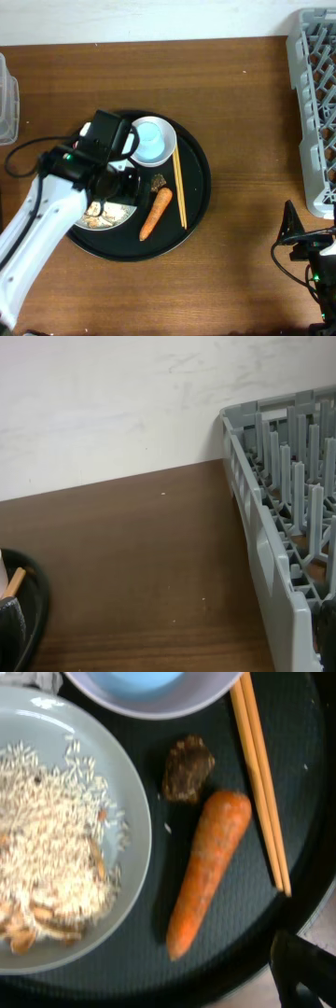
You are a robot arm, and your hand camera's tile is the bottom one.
Q: how far up or down should you move the gripper, in its own frame, to line up on the dark scrap seen at 186,768? I need it in cm.
A: up by 2.8 centimetres
Q: how far up or down should you move the gripper, in its own frame, to line up on the white plate seen at 71,740? I need it in cm.
A: up by 4.3 centimetres
Q: would 8 centimetres of forward travel leave the gripper short of the white plate seen at 71,740
A: yes
Q: What is the forward (approach-axis) distance from the jaw tips to the orange carrot seen at 208,867? I need it in cm.
A: 10.3 centimetres
